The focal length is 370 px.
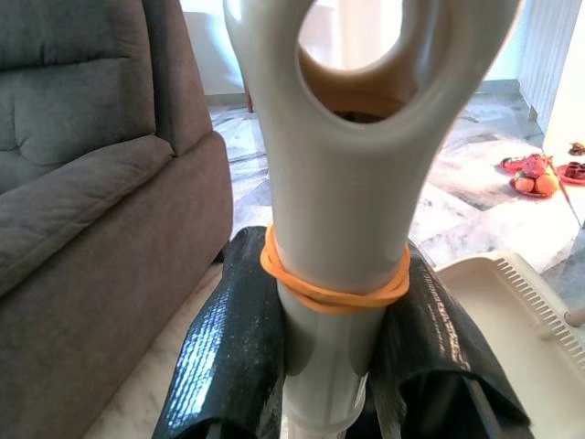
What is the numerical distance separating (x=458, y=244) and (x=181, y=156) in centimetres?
94.0

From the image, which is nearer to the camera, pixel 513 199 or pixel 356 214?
pixel 356 214

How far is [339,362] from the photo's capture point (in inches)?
2.81

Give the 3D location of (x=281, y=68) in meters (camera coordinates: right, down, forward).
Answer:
(-0.002, -0.026, 0.064)

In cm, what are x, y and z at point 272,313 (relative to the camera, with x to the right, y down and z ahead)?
(-0.4, 1.6, 6.4)

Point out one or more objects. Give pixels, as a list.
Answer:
- broom (333, 209)

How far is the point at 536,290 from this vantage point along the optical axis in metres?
0.49

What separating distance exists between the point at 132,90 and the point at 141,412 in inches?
30.69

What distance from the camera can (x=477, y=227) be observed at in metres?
1.34

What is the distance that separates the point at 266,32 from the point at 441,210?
4.964ft

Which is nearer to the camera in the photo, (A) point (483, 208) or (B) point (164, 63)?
(B) point (164, 63)

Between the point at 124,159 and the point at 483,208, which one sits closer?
the point at 124,159

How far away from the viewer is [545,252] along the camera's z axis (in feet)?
3.90

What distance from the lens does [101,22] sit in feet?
2.71

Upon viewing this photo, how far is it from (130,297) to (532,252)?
1.19 meters

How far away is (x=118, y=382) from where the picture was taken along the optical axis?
886 mm

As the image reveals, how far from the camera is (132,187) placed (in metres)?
0.85

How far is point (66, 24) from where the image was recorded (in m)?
0.82
